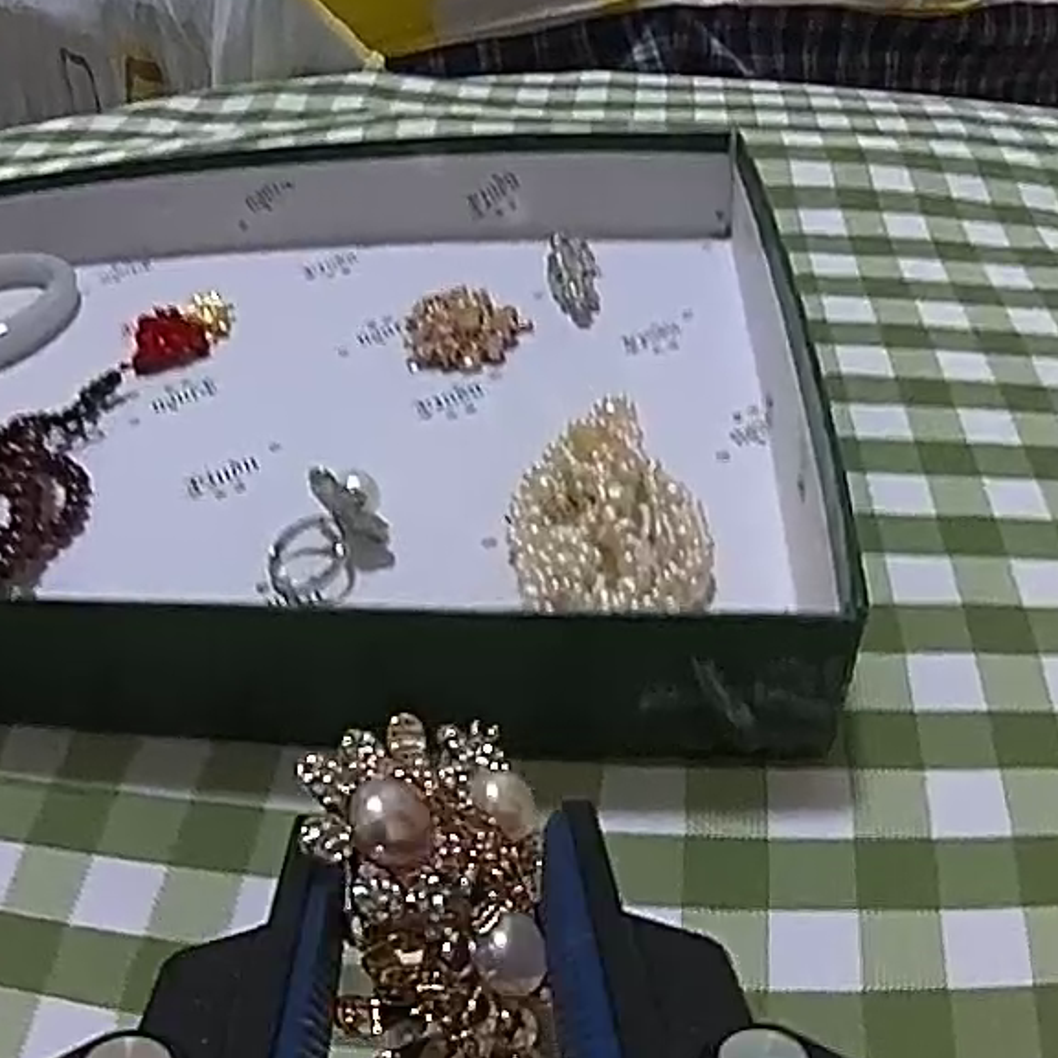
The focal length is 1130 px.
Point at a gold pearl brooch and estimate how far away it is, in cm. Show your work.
Position in the image: (601, 526)
Edges: (509, 505), (700, 505)
Apparent span = 700 - 509 = 191 px
True span ≈ 3.9 cm
Depth = focal length × true span / apparent span = 1130 × 3.9 / 191 = 23.1 cm
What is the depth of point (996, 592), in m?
0.21
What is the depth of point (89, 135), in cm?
49.4
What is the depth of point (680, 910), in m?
0.17
